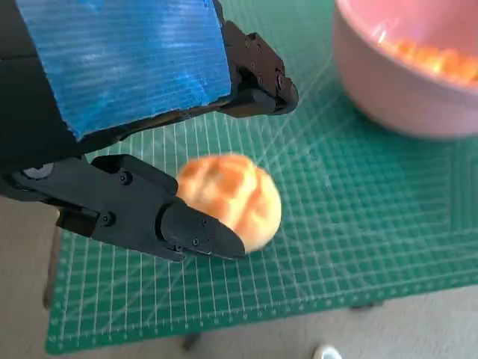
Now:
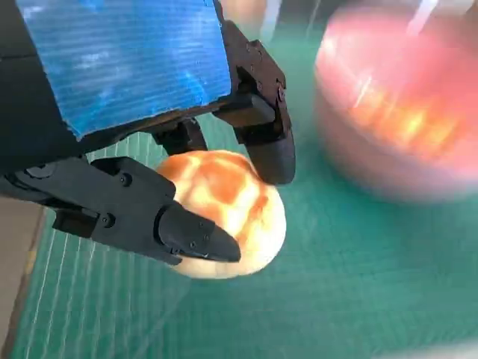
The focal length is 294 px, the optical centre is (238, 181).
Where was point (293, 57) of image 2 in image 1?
[308, 8]
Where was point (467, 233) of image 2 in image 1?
out of view
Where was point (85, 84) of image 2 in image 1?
on the gripper
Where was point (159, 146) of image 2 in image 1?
hidden
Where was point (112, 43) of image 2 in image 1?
on the gripper
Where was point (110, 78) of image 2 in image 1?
on the gripper
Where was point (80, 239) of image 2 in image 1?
hidden
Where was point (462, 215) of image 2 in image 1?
out of view
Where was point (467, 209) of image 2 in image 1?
out of view
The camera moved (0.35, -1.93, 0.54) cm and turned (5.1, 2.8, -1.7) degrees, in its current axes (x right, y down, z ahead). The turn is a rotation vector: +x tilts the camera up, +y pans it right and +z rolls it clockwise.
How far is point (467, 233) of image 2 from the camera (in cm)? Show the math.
Same point in image 1: out of view, so can't triangulate
Estimated depth ≈ 25.6 cm
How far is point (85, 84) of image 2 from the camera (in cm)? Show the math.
Same point in image 1: it moves with the camera, so can't triangulate
Estimated depth ≈ 5.3 cm
